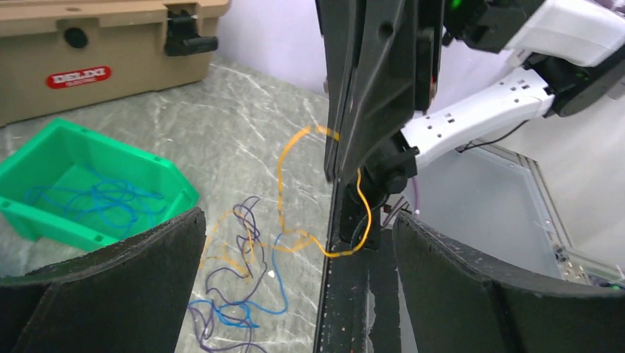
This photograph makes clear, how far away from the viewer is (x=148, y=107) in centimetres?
52.3

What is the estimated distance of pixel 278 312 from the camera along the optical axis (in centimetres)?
40.7

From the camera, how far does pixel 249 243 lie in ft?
1.47

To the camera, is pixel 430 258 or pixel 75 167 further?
pixel 75 167

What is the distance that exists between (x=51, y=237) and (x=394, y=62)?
0.41 meters

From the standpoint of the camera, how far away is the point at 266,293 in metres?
0.42

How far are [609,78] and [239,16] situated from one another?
616mm

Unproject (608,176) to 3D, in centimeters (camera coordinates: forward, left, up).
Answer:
(100.4, -94.7, 0.5)

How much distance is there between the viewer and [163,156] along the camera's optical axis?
48.0 cm

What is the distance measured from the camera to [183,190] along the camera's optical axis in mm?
405

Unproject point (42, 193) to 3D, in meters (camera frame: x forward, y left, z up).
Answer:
(0.378, 0.324, -0.018)

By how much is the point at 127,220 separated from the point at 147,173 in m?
0.07

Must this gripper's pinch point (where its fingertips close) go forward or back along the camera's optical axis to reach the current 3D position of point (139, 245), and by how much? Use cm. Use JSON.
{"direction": "back", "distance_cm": 5.4}

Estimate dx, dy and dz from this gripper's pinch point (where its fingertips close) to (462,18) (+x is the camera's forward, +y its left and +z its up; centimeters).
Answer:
(10.7, -12.9, 14.8)

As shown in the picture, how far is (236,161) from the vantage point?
523 millimetres

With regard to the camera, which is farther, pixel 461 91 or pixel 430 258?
pixel 461 91

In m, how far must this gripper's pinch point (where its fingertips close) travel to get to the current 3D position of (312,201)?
0.38

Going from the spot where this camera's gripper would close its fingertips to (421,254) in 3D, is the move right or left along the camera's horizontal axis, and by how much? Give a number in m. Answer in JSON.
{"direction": "right", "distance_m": 0.044}

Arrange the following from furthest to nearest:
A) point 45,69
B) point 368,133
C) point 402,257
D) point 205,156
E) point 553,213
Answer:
point 553,213 > point 205,156 > point 45,69 > point 368,133 > point 402,257

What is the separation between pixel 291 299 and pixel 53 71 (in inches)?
16.66

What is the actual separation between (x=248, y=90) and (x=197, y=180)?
0.24 m

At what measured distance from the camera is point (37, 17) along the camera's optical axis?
12.79 inches

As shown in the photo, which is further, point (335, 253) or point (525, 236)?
point (525, 236)

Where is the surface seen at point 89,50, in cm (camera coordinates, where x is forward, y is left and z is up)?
(40.7, 28.7, 16.6)

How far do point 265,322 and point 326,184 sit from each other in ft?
0.83

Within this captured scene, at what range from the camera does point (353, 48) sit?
6.60 inches

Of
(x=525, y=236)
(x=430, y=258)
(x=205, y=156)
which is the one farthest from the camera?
(x=525, y=236)
